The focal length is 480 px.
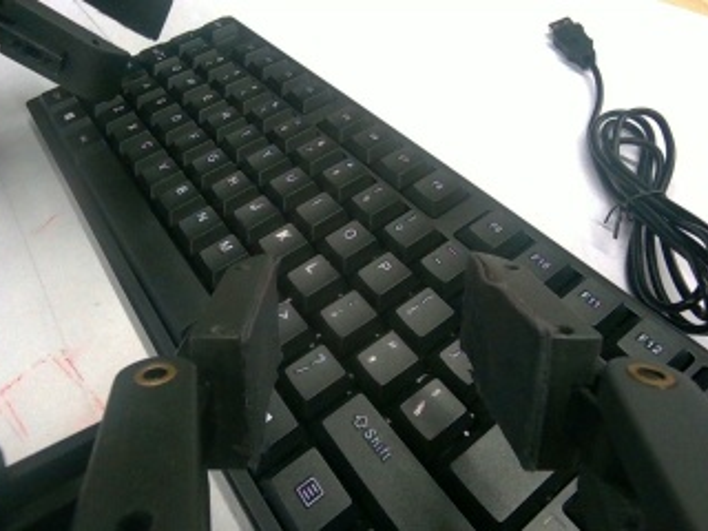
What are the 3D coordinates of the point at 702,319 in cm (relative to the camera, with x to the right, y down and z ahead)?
(10.8, 1.7, 15.4)

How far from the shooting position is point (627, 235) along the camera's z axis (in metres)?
0.194

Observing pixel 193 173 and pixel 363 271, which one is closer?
pixel 363 271

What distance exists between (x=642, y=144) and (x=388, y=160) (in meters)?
0.115

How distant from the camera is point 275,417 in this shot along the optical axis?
0.427ft

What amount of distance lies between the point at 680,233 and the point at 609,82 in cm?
12.4

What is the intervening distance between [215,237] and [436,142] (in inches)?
4.63

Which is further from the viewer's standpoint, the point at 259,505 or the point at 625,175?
the point at 625,175

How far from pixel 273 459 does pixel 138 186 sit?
0.432 ft

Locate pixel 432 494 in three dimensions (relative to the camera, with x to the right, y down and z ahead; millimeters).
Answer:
(19, 55, 117)

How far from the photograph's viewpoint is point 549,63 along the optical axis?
27.3cm

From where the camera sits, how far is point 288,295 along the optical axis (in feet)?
0.521

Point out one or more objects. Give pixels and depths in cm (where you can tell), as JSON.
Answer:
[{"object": "plug", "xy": [569, 34], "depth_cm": 27.8}, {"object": "cable", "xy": [658, 255]}, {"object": "keyboard", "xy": [304, 189], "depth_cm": 18.3}]

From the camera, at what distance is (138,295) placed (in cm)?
16.4

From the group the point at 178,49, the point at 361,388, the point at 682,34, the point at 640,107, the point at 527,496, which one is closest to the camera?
the point at 527,496

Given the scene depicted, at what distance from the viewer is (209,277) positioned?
164mm

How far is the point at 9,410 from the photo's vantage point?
6.00 inches

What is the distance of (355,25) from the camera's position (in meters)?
0.307
